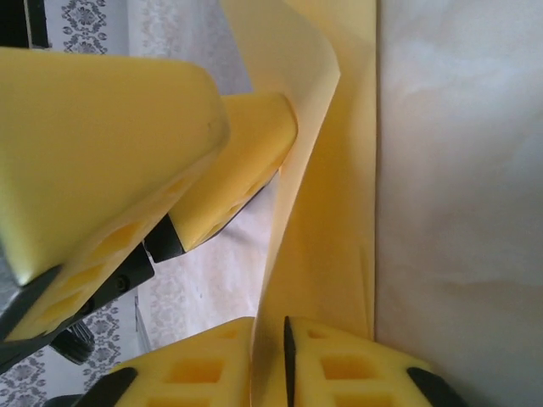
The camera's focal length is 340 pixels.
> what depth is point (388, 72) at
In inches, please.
3.0 inches or so.
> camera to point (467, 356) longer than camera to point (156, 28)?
no
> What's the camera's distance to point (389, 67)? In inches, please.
Maybe 3.0 inches.
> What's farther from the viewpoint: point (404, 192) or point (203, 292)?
Looks like point (203, 292).
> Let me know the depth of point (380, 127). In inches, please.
3.1 inches.
